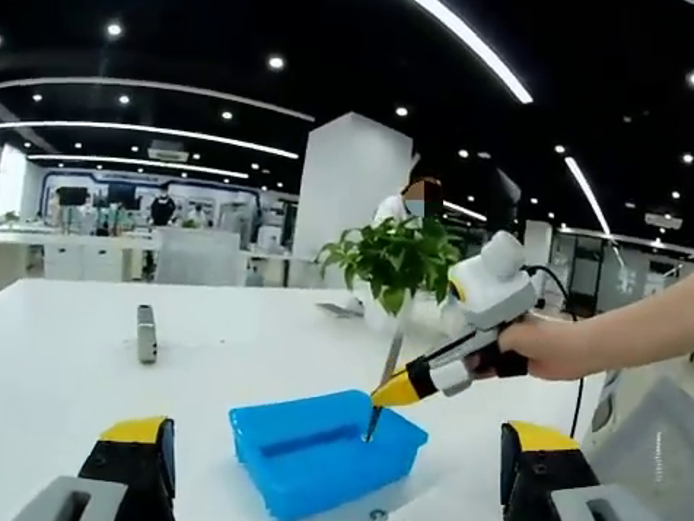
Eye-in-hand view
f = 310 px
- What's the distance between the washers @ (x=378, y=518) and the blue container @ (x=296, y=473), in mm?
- 93 mm
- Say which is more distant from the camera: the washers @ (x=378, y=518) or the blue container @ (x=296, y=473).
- The blue container
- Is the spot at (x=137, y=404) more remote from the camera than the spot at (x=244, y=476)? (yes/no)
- Yes
